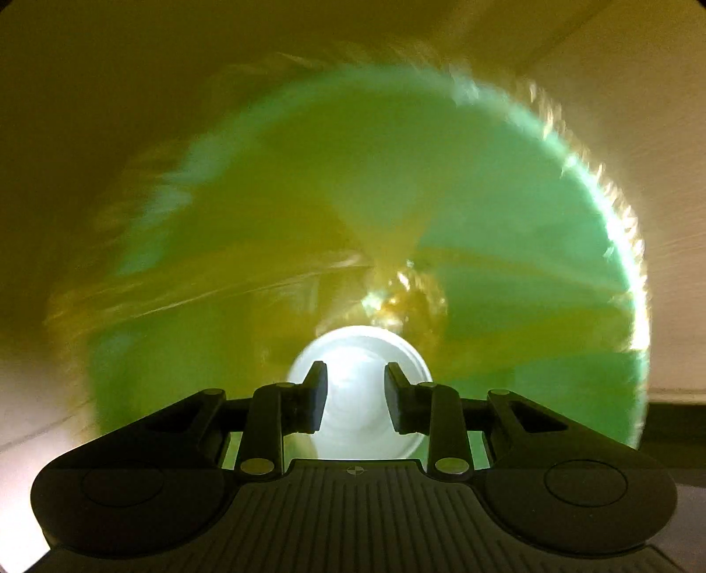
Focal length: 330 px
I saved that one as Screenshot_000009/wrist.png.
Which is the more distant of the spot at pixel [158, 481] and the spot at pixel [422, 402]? the spot at pixel [422, 402]
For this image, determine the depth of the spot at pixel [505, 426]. 7.1 cm
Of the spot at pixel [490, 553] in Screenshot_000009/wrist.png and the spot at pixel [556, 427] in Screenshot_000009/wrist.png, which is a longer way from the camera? the spot at pixel [556, 427] in Screenshot_000009/wrist.png
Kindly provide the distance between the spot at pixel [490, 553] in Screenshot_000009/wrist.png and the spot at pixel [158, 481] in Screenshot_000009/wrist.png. 6.1 cm
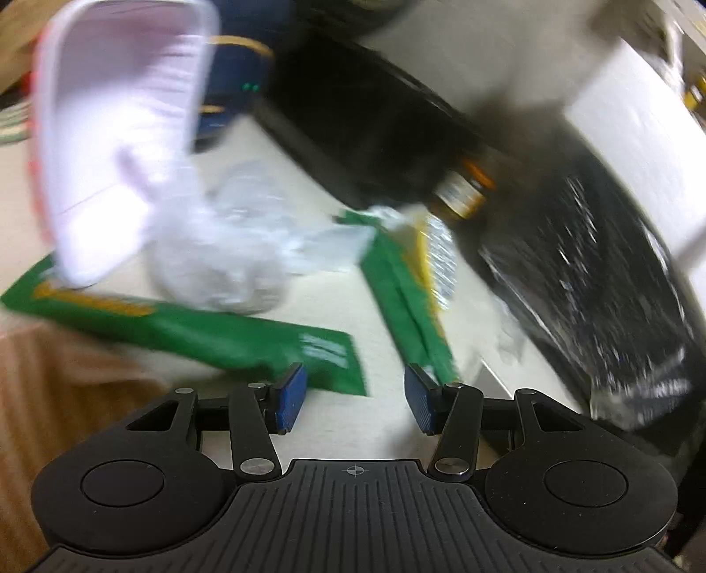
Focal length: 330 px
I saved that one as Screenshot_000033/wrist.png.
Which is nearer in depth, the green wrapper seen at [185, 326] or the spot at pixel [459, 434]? the spot at pixel [459, 434]
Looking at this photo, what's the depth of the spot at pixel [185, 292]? 18.9 cm
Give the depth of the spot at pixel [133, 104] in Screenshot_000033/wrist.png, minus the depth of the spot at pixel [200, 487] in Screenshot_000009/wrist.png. 12.0 cm
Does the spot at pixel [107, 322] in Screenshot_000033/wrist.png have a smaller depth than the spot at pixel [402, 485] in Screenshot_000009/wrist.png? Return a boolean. false
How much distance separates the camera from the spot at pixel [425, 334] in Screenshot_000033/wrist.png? 29.1 cm
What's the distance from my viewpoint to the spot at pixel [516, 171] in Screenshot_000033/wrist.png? 55.8 cm
